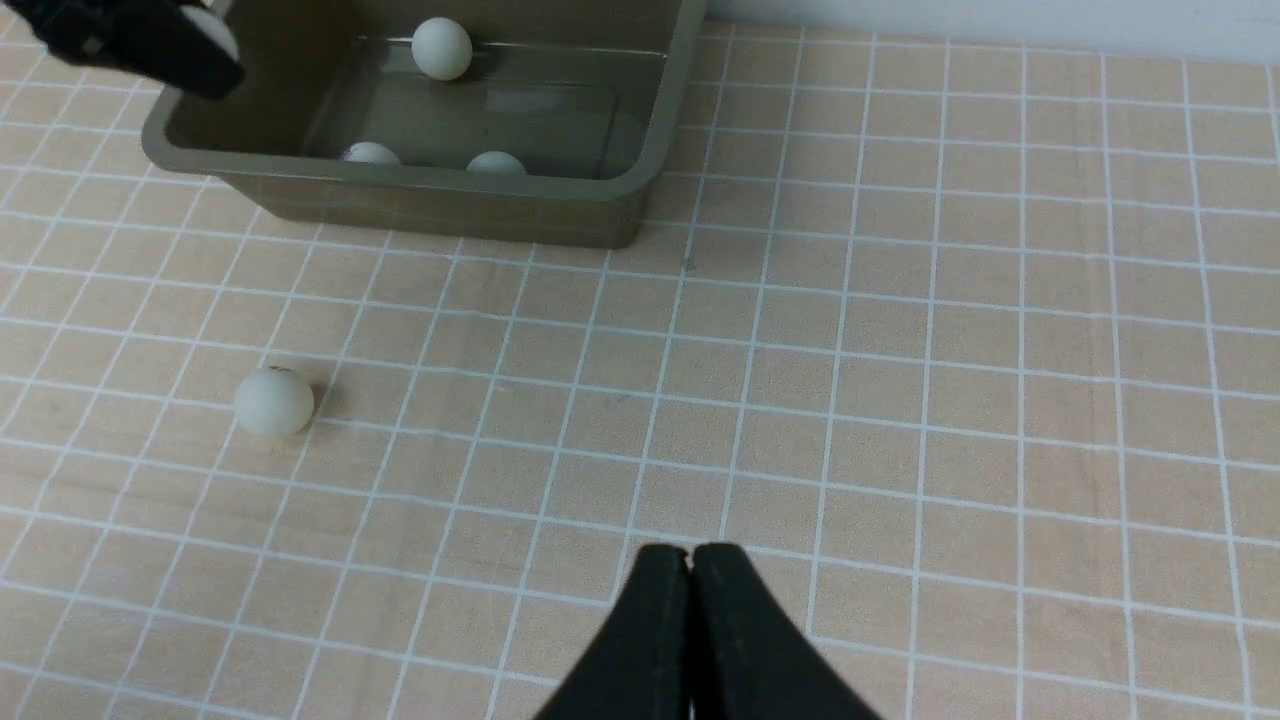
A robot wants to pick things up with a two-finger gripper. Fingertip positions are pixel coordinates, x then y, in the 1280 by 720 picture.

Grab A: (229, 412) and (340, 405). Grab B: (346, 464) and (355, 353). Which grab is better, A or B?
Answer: A

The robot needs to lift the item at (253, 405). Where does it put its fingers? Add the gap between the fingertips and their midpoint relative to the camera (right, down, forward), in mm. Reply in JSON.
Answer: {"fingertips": [[242, 450], [324, 374]], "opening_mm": 60, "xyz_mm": [-213, 20, 516]}

